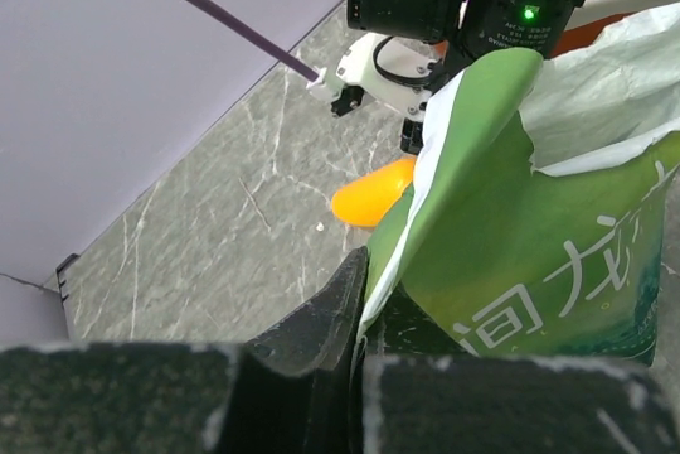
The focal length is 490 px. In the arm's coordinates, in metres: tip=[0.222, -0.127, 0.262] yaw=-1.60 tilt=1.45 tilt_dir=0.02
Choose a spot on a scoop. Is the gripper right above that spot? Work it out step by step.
Scoop: at (370, 196)
Going straight down, the gripper lands at: (535, 406)
Gap right in the image ≈ -0.120 m
Gap up in the image ≈ 0.189 m
Image right, in the arm's axes = (cos(yaw), sin(yaw)) = (cos(-1.60), sin(-1.60)) = (-0.029, -1.000)
Image up, in the arm's axes = (-sin(yaw), cos(yaw)) = (1.000, -0.029)
Move = gap right * image right + gap up * image up = -0.120 * (-0.029, -1.000) + 0.189 * (1.000, -0.029) = (0.192, 0.115) m
Goal = tip + move = (0.222, -0.127) + (0.192, 0.115) = (0.414, -0.012) m
Distance to move = sqrt(0.192^2 + 0.115^2) = 0.224 m
Lined up (within 0.02 m)? 0.224 >= 0.02, so no
